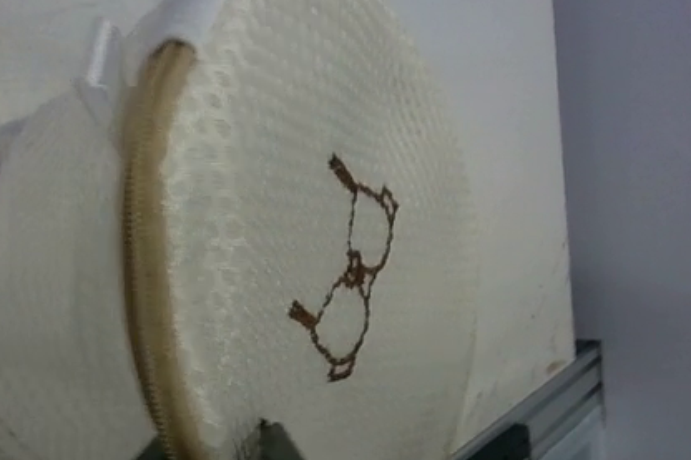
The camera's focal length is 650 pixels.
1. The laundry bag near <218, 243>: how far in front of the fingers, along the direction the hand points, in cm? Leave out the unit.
1.4
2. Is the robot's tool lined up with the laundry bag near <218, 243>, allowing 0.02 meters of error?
No.
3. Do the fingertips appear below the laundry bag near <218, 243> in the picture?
Yes.
